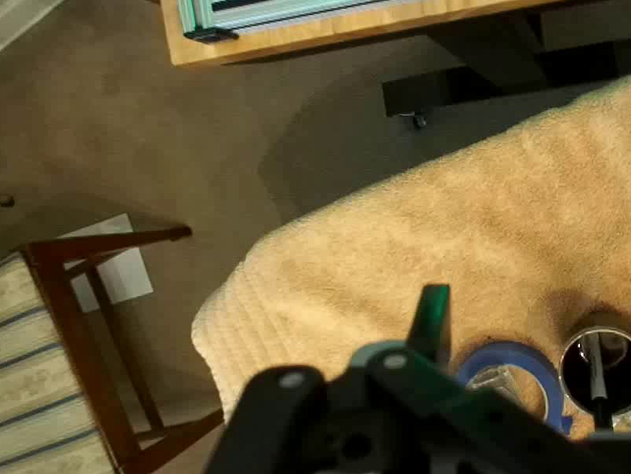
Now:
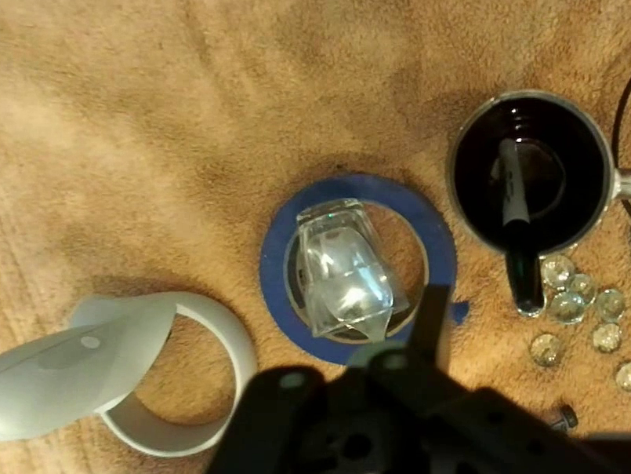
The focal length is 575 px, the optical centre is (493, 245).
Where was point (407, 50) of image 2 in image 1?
[526, 269]
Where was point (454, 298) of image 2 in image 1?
[563, 413]
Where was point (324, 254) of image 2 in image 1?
hidden
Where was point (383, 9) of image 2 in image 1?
[510, 245]
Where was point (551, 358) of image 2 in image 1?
hidden
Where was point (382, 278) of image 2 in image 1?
hidden
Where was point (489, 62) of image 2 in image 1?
[576, 273]
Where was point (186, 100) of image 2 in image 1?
[397, 301]
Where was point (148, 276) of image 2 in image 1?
hidden
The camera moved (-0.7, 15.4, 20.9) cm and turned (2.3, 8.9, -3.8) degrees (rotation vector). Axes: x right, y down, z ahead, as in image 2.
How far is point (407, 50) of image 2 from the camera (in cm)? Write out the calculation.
Same point in image 1: (526, 269)
Lens distortion: small
With the camera's turn undone = (526, 269) rotated by (-2.3, -8.9, 3.8) degrees = (434, 291)
Disparity in y = 291 − 50 = 241 px
Pixels from centre = 291 − 245 = 46 px
Depth = (focal length × move down − pixels from centre × move ahead) ÷ disparity = (575 × 15.4 − 46 × 20.9) ÷ 241 = (8855 − 961.4) ÷ 241 = 7893.6 ÷ 241 = 32.8 cm
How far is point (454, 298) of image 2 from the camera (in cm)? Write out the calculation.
Same point in image 1: (563, 413)
Lens distortion: small
With the camera's turn undone = (563, 413) rotated by (-2.3, -8.9, 3.8) degrees = (462, 439)
Disparity in y = 439 − 298 = 141 px
Pixels from centre = 439 − 245 = 194 px
Depth = (focal length × move down − pixels from centre × move ahead) ÷ disparity = (575 × 15.4 − 194 × 20.9) ÷ 141 = (8855 − 4054.6) ÷ 141 = 4800.4 ÷ 141 = 34.0 cm
